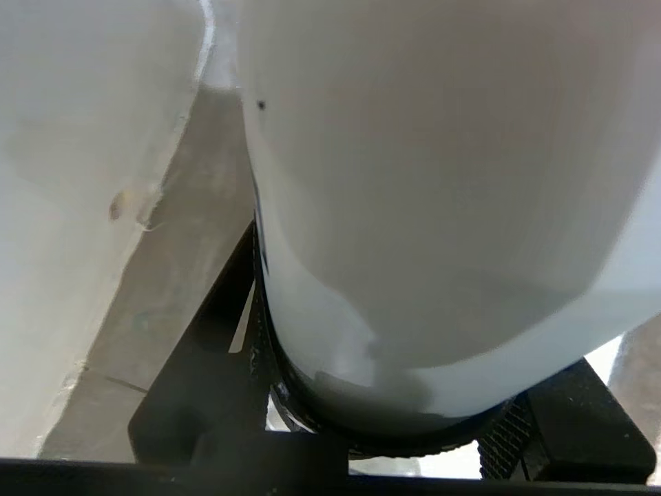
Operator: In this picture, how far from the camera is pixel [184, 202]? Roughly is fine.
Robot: 30 cm
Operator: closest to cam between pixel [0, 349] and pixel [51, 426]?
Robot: pixel [0, 349]
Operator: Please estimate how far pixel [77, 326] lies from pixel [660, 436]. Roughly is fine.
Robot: 39 cm
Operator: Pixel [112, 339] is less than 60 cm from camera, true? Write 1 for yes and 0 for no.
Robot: 1
